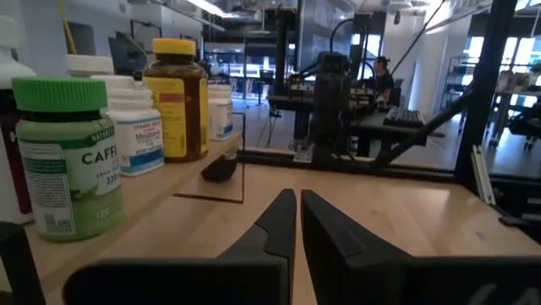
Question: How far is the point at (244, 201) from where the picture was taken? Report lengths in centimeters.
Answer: 56.2

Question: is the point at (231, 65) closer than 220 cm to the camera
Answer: no

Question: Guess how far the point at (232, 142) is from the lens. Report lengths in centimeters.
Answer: 44.5

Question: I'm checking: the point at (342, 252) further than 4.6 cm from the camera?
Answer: yes

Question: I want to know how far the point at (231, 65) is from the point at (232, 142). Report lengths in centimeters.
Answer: 488.1

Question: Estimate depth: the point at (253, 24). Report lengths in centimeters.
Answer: 508.4

